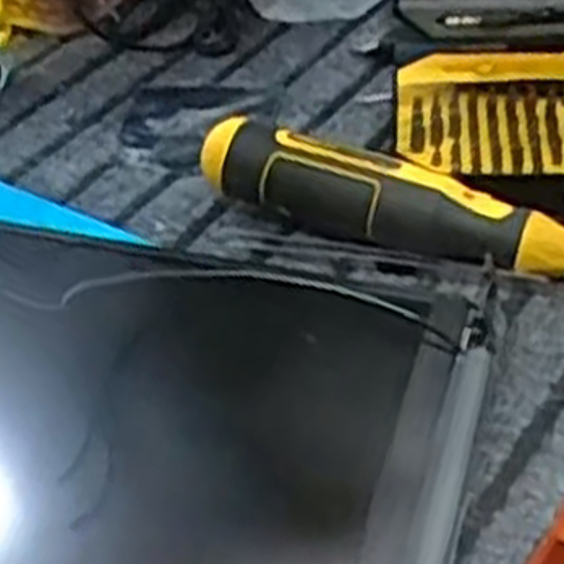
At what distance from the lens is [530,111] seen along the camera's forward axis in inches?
22.55

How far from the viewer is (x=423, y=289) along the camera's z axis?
1.681 feet

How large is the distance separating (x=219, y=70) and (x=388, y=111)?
9.6 cm

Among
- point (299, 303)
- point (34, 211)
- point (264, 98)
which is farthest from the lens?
point (264, 98)

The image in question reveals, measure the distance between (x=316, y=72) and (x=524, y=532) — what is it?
30.9 cm

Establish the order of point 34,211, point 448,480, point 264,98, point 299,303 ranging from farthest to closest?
point 264,98 > point 34,211 > point 299,303 > point 448,480

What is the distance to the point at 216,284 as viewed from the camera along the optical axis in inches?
20.01

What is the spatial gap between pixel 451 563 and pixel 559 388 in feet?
0.302

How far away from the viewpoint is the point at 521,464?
0.445m

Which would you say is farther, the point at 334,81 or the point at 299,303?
the point at 334,81

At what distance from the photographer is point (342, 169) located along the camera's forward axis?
52.1 cm

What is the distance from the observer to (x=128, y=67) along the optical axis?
26.62 inches

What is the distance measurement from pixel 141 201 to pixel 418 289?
0.146m

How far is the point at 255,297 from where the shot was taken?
505 mm

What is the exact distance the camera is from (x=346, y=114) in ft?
2.032

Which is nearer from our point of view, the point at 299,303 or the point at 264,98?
the point at 299,303

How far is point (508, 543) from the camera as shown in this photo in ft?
1.370

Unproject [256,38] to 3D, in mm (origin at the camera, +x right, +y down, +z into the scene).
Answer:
(-14, -137, 687)

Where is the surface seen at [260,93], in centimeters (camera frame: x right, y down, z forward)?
(-1.1, -9.9, 64.0)

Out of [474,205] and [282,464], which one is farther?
[474,205]

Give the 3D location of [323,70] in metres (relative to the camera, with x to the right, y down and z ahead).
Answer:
(0.022, -0.113, 0.655)

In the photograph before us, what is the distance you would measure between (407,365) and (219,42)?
0.276m

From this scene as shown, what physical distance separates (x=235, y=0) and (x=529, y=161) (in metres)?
0.237
